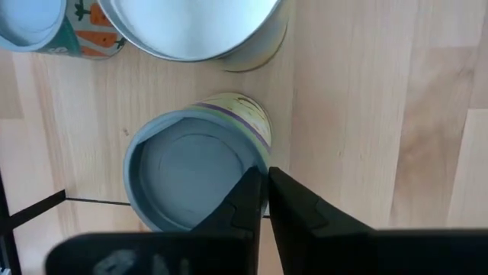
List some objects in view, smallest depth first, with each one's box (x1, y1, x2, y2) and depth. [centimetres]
- carrot print canister: [124, 93, 271, 231], 11.2 cm
- carrot print canister: [0, 0, 125, 60], 13.9 cm

